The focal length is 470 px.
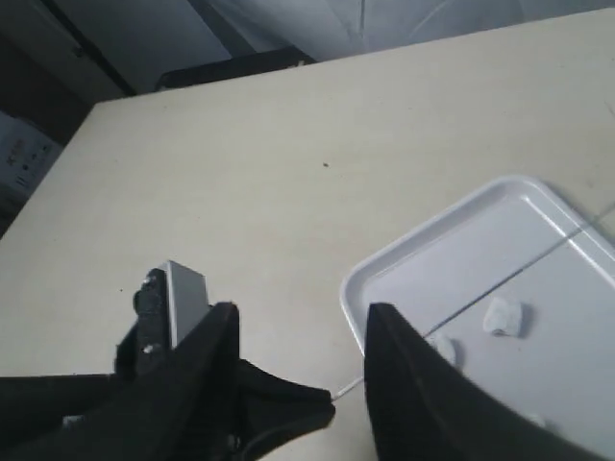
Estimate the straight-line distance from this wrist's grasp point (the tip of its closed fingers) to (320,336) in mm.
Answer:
311

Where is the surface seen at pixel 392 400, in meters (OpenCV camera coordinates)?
(0.017, 0.037, 0.093)

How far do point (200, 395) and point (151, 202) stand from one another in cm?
64.1

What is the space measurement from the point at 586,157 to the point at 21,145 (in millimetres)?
1615

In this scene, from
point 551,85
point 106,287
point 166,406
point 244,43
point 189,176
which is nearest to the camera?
point 166,406

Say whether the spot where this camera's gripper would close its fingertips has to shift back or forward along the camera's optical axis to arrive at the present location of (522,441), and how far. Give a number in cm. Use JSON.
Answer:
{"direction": "back", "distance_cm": 5.6}

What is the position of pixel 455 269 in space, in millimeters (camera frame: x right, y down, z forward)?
(124, 49, 392)

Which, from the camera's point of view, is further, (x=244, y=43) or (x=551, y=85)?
(x=244, y=43)

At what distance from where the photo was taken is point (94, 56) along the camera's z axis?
1.023 metres

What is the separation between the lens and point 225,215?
583mm

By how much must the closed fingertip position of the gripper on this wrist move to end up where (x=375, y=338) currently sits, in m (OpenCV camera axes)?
(0.016, -0.003, -0.014)

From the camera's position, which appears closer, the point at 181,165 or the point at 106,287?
the point at 106,287

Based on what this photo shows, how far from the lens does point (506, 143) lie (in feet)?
1.444

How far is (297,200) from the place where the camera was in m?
0.535

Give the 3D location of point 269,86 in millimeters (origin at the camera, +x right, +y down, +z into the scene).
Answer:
(-54, -184, 705)

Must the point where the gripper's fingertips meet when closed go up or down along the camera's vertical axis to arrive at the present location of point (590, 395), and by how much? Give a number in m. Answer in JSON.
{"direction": "down", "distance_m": 0.084}

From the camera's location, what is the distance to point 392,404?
3.66 inches

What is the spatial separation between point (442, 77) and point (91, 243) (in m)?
0.534

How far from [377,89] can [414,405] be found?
21.07 inches

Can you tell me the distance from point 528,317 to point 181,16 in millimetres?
1115

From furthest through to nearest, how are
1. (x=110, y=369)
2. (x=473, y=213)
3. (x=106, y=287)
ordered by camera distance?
(x=106, y=287)
(x=110, y=369)
(x=473, y=213)

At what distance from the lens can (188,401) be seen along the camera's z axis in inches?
2.90

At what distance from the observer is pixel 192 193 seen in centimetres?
64.5

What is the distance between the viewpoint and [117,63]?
1.495 metres

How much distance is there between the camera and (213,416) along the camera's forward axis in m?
0.092

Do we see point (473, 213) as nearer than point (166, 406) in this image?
No

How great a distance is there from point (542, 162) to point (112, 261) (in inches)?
20.97
